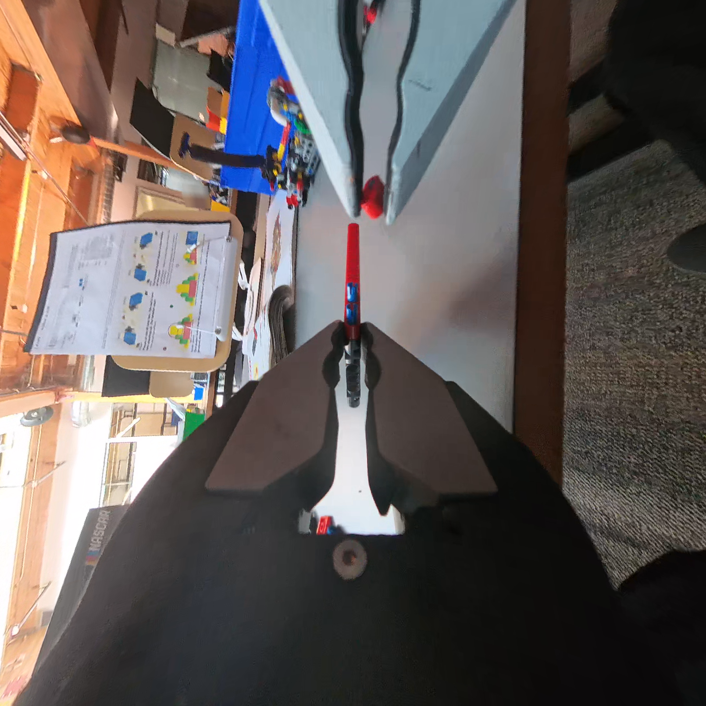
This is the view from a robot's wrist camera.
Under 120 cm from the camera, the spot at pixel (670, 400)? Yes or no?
Yes.
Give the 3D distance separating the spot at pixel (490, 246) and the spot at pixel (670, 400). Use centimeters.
Approximately 70.9 cm.
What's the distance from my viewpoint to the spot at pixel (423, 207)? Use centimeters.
Approximately 16.6 cm.
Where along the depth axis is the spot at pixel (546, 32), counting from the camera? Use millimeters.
Approximately 123 mm.
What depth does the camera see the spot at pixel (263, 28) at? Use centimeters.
Approximately 48.8 cm.
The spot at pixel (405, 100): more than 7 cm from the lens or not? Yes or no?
Yes.
